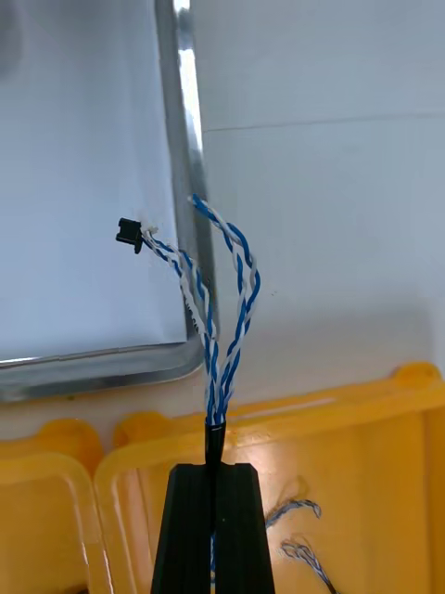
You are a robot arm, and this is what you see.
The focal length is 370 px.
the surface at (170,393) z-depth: 30.3 centimeters
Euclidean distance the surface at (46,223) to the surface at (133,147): 8.6 centimeters
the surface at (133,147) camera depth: 27.1 centimeters
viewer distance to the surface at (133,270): 28.3 centimeters
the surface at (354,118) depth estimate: 29.6 centimeters
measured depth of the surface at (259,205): 29.3 centimeters
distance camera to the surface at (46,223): 26.9 centimeters
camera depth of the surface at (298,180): 29.5 centimeters
